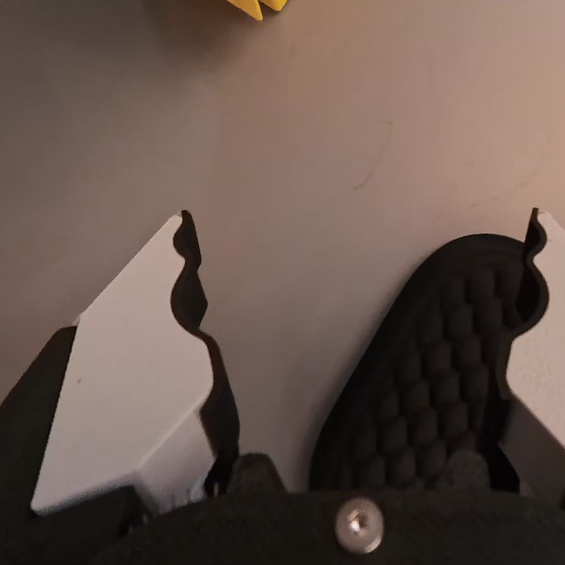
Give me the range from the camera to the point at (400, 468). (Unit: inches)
Estimated at 8.3 in.
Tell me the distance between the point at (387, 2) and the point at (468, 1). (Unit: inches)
Roughly 1.8 in in a straight line.
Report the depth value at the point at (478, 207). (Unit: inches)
Estimated at 8.3 in.
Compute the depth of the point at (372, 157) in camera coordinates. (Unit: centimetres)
I'd estimate 21.9 cm.
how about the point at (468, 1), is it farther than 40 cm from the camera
no
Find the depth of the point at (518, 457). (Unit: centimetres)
Roughly 6.7 cm from the viewpoint.
